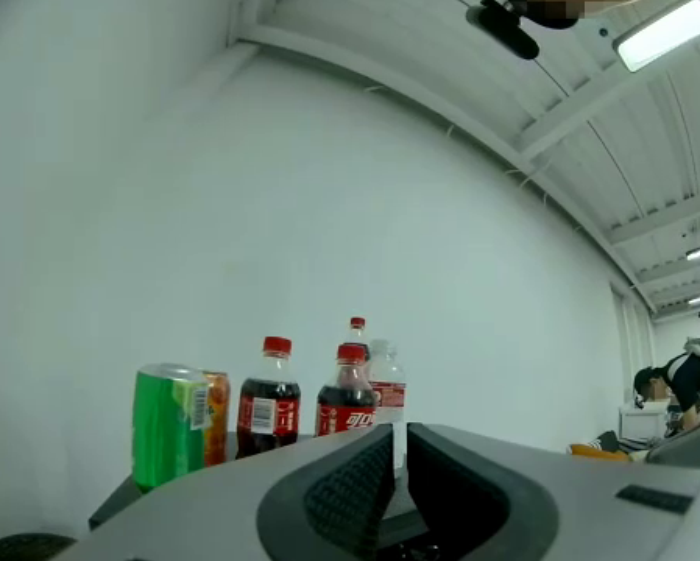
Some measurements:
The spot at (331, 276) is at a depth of 838 millimeters.
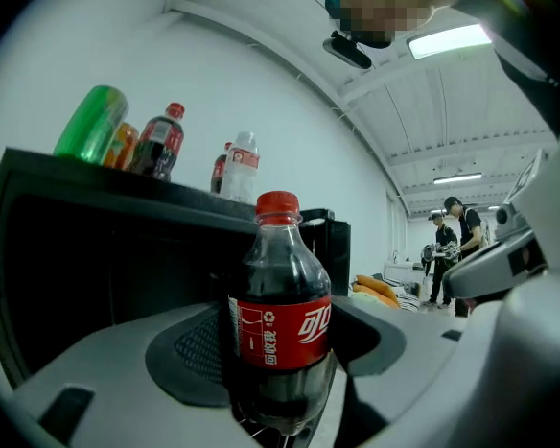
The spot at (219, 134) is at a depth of 690 millimeters.
